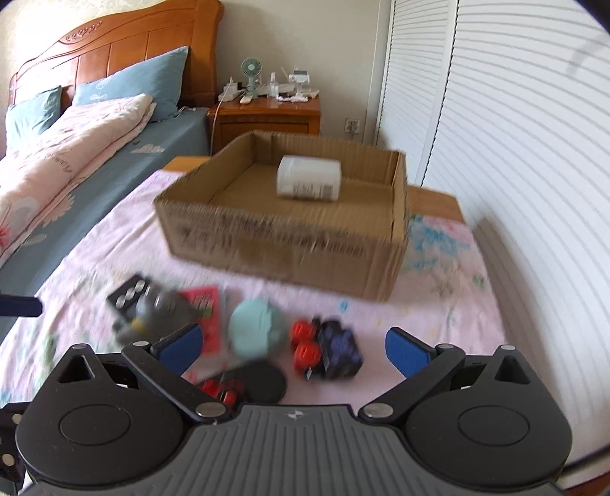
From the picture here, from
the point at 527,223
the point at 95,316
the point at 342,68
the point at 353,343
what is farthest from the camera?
the point at 342,68

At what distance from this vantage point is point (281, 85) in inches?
46.48

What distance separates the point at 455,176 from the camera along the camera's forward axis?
58.1 centimetres

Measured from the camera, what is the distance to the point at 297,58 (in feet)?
3.88

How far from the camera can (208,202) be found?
14.47 inches

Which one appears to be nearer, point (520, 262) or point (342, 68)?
point (520, 262)

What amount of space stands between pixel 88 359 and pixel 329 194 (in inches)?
13.42

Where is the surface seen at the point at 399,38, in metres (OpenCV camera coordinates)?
(0.460, -0.977, 0.899)

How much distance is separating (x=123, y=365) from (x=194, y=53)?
1434 mm

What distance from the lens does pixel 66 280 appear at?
283mm

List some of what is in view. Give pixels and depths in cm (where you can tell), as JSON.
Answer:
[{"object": "teal case", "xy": [257, 326], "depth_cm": 23.0}, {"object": "box", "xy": [290, 244], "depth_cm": 25.0}, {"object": "bed", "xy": [76, 153], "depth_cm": 62.6}, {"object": "wooden nightstand", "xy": [267, 115], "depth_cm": 104.8}, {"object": "red card", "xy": [208, 305]}]

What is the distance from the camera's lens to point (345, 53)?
1.16m

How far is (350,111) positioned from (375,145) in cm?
23.5

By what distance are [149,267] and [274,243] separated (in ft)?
0.53

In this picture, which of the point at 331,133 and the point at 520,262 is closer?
the point at 520,262

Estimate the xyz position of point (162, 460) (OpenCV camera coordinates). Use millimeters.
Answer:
(-24, 36, 38)

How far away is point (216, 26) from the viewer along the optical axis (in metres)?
0.96

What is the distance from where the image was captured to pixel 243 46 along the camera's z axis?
112.6 centimetres
